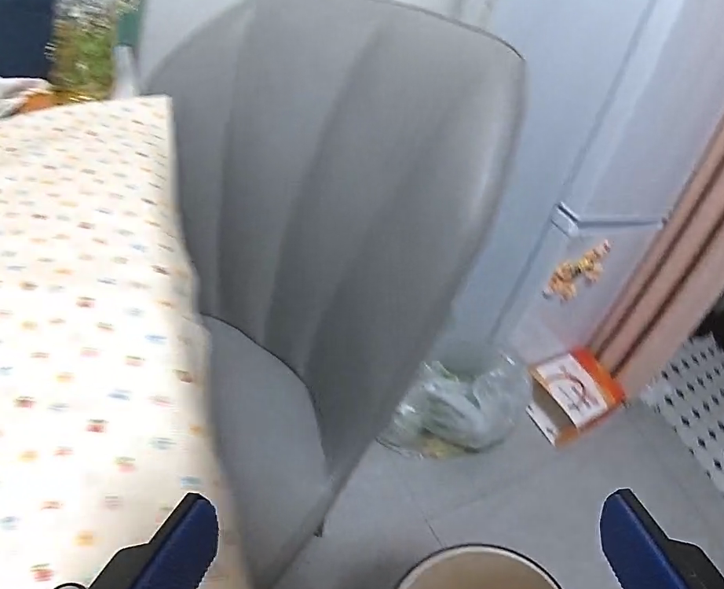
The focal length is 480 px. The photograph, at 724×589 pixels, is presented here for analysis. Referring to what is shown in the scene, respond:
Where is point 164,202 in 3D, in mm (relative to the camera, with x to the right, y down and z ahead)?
(-158, -77, 361)

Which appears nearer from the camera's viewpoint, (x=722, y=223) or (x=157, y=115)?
(x=157, y=115)

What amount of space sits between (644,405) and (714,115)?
956mm

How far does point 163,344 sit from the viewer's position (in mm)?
241

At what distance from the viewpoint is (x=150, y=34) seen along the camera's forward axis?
80.4cm

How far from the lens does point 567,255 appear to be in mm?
930

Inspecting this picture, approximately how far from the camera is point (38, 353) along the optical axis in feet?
0.704

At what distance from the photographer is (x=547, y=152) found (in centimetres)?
89.2

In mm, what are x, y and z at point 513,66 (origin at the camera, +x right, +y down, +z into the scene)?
(137, -222, 410)

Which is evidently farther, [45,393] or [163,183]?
[163,183]

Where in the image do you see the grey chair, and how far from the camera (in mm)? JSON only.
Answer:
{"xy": [345, 252], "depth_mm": 520}

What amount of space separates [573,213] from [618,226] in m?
0.176

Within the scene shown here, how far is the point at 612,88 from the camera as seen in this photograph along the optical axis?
2.406 ft

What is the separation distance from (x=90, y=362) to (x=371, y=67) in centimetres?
41.9

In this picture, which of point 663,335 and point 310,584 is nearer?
point 310,584

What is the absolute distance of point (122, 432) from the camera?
0.194 meters

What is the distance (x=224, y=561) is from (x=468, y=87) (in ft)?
1.363

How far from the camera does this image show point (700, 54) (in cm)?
67.7

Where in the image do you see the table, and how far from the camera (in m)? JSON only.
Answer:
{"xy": [15, 299], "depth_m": 0.237}
